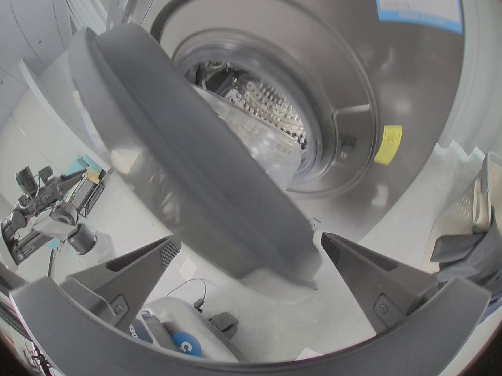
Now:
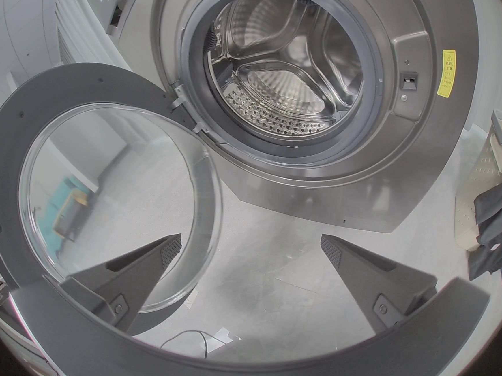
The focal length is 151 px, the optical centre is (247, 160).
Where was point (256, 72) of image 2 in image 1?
[254, 82]
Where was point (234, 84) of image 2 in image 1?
[235, 90]
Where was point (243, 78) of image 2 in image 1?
[242, 87]
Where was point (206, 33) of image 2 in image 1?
[197, 71]
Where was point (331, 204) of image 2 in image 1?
[302, 209]
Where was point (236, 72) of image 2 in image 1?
[236, 80]
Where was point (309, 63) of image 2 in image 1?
hidden
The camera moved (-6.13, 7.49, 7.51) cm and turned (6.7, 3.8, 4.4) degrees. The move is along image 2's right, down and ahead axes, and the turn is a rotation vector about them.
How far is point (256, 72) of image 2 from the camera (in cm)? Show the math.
In image 1: (254, 82)
Lens distortion: too large to triangulate
Depth ≈ 48.3 cm
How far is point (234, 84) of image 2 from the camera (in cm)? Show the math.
In image 1: (235, 90)
Lens distortion: too large to triangulate
Depth ≈ 53.2 cm
